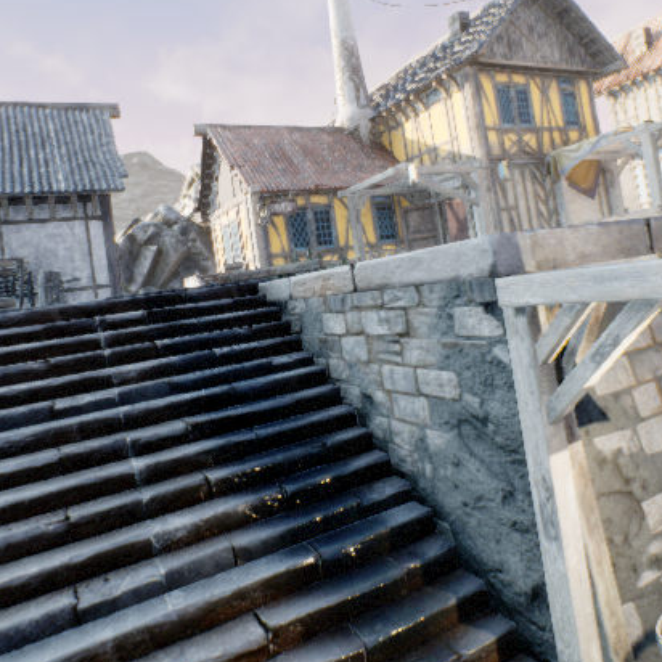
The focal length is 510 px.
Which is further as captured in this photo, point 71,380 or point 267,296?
point 267,296

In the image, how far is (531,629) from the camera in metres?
3.93

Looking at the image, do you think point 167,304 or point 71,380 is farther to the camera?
point 167,304

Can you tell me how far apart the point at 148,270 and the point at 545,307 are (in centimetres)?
2080

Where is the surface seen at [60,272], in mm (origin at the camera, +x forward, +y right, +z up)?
(11833, -6590, 1442)

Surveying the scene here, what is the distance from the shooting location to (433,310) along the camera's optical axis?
4161 millimetres

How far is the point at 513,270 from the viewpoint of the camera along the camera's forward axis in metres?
3.55

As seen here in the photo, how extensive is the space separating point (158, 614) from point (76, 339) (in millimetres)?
3060

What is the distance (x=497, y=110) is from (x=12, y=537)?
16.6m

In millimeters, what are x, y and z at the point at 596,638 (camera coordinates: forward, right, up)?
(3653, 1641, -1896)

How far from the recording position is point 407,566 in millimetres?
4184

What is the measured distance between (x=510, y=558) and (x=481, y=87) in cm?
1515

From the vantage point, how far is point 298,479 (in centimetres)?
466

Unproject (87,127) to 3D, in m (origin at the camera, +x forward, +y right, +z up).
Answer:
(13.23, -6.80, 5.68)

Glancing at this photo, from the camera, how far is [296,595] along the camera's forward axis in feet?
12.9

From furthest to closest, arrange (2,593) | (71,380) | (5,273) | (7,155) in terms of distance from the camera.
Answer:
1. (7,155)
2. (5,273)
3. (71,380)
4. (2,593)

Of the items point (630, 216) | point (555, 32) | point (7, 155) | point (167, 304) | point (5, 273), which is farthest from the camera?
point (555, 32)

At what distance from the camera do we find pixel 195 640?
3.54m

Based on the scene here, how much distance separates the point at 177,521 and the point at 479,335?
268cm

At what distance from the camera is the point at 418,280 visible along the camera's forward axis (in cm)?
415

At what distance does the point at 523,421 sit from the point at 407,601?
1619 millimetres

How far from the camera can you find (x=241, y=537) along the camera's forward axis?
13.5ft

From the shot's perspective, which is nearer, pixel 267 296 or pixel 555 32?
pixel 267 296
